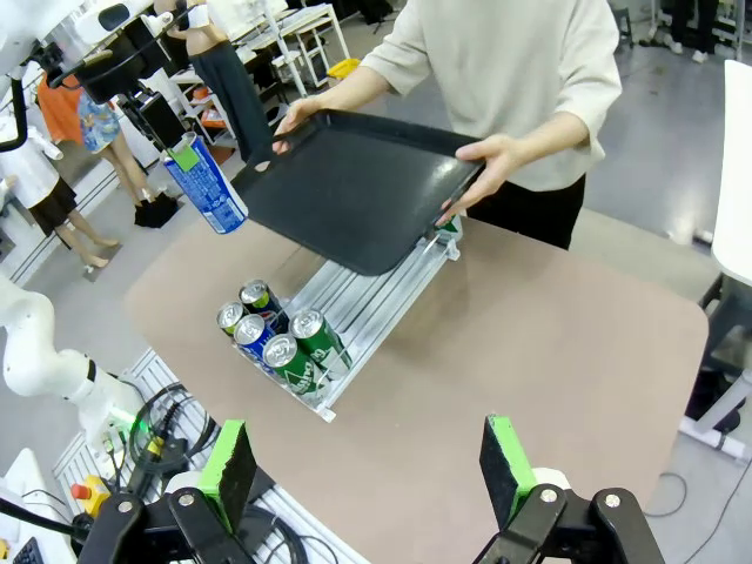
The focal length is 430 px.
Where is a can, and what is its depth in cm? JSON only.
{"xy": [311, 329], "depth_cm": 57.4}
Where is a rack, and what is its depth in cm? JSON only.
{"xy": [361, 306], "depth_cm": 75.3}
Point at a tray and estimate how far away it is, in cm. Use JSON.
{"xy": [358, 188], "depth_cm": 62.7}
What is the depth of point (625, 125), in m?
2.264
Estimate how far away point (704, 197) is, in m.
1.757
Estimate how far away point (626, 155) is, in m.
2.095
